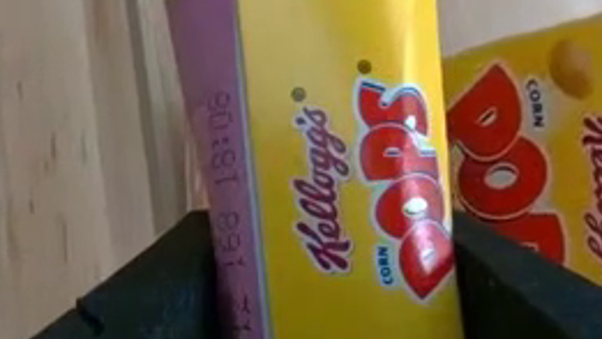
Estimate the camera's range to the spot at column 425, row 35.
[a] 3.6 inches
[b] 1.8 inches
[a] 3.6 inches
How far is the spot at column 72, row 12 from the spot at column 91, row 93?
[a] 2.6 inches
[b] 1.6 inches
[b] 1.6 inches
How far away does the spot at column 404, row 19 sit from the point where this was shot?
[a] 6.1 inches
[b] 3.5 inches
[b] 3.5 inches
Give me the depth of the spot at column 72, row 12.
[a] 22.6 inches
[b] 13.8 inches
[b] 13.8 inches
Quick one: depth of the spot at column 91, row 93?
[a] 20.2 inches
[b] 13.8 inches
[b] 13.8 inches
Please tell me the depth of the spot at column 356, row 132 as seen from the camera.
[a] 2.1 inches
[b] 3.5 inches
[b] 3.5 inches
Tell me the distance between the camera and the spot at column 409, row 107.
[a] 1.2 inches
[b] 1.7 inches
[c] 2.5 inches
[d] 3.5 inches
[d] 3.5 inches
Estimate the distance between the camera and the spot at column 600, row 187.
[a] 12.2 inches
[b] 18.6 inches
[c] 8.0 inches
[d] 5.3 inches
[d] 5.3 inches
